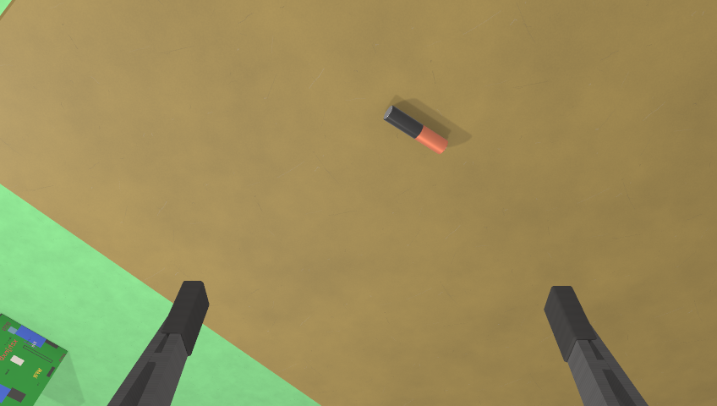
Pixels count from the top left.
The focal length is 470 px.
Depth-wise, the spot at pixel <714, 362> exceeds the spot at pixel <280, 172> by 10.9 centimetres.
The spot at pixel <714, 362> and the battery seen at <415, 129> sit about 37.6 centimetres from each other.
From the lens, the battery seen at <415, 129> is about 29.1 centimetres away.
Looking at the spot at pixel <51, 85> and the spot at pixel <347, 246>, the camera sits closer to the spot at pixel <51, 85>.
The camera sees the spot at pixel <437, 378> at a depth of 44.4 centimetres.
